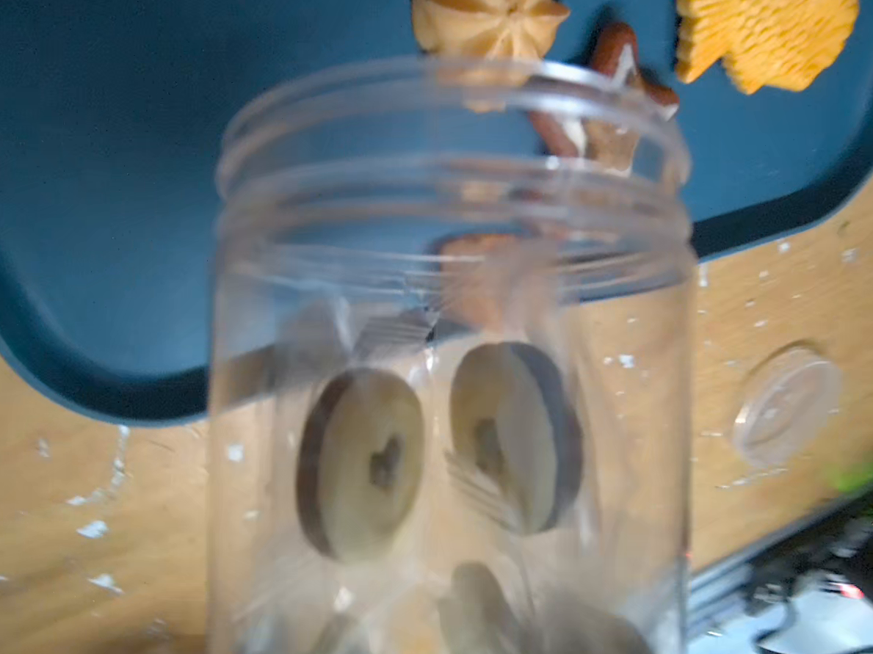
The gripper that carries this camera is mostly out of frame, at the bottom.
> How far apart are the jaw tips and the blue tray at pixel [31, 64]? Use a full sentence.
The blue tray at pixel [31, 64] lies roughly 14.5 cm from the fingertips.
